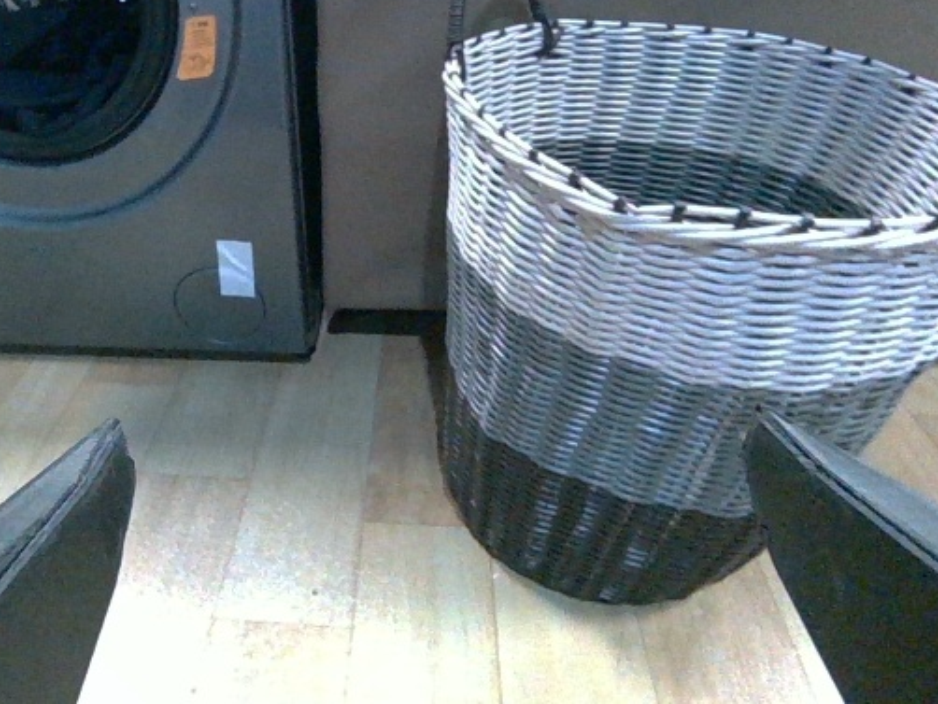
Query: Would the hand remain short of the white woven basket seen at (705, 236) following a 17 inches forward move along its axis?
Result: nope
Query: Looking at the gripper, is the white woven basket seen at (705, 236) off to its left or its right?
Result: right
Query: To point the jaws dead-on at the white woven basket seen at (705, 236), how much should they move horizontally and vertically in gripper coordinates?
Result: 7.5 inches to the right / 5.2 inches down
